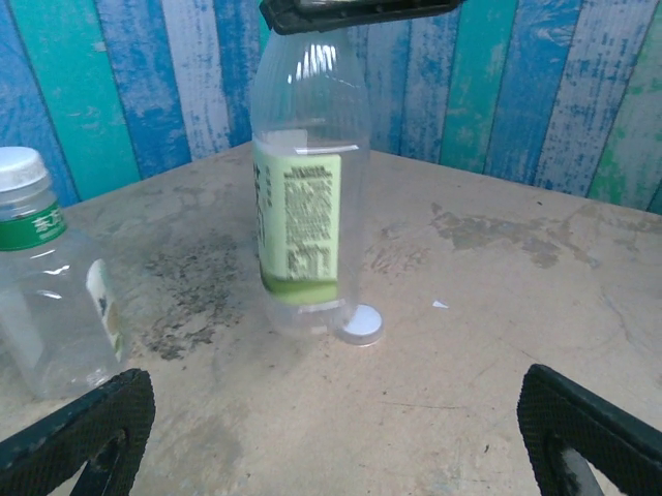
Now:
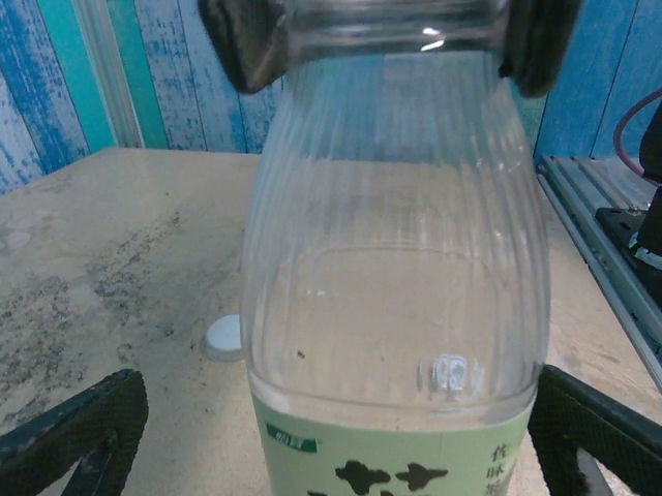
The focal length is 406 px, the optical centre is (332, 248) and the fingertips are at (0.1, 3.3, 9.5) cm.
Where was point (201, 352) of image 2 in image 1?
[333, 331]
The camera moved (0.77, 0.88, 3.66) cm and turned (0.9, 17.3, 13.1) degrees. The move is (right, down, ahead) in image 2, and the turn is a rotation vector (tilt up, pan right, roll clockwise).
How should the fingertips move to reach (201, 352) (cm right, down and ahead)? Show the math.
Same point in image 1: (333, 331)
Lens distortion: small, but the parallax is too slight for a reliable depth
Depth by eye ≈ 28.5 cm
Right of the camera = (x − centre x) × depth / focal length = (201 − 332) × 28.5 / 406 = -9.2 cm
Down from the camera = (y − centre y) × depth / focal length = (352 − 248) × 28.5 / 406 = 7.3 cm
Offset = (right, down, depth) − fingertips = (-9.2, 7.3, 28.5) − (0.1, 3.3, 9.5) = (-9.3, 4.0, 19.0) cm
Between the fingers? no
